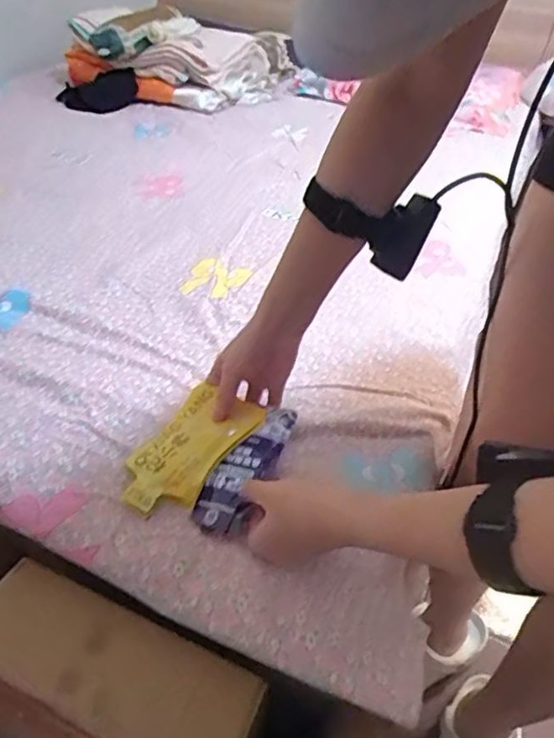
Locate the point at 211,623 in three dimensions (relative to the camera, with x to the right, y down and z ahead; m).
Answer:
(-0.054, 0.207, 0.441)

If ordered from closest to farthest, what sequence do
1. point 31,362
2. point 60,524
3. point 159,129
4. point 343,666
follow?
point 343,666, point 60,524, point 31,362, point 159,129

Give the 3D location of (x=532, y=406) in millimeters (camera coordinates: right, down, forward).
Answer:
(259, 39, 581)

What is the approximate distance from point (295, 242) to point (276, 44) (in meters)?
1.789

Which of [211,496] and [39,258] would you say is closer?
[211,496]

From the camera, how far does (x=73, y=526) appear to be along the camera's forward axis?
47.7cm

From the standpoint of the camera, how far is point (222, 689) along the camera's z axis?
45.6 cm

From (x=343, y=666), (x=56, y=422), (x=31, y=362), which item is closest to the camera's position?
(x=343, y=666)

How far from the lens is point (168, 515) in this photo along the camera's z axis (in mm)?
487

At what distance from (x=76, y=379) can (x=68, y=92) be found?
1.232 metres

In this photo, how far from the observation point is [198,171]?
48.35 inches

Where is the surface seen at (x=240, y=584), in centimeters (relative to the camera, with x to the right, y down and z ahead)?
(-3.0, 17.9, 45.0)

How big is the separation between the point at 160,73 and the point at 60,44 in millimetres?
655

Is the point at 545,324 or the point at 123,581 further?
the point at 545,324

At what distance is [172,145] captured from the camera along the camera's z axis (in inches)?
52.86

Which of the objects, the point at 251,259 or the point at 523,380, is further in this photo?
the point at 251,259

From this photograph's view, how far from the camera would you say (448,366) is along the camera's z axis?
30.30 inches

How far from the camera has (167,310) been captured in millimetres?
769

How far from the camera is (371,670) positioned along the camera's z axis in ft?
1.406

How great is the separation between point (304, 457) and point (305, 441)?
0.080ft

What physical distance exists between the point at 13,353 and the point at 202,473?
298 mm

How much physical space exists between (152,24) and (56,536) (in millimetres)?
1532

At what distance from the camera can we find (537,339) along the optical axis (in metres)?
0.573
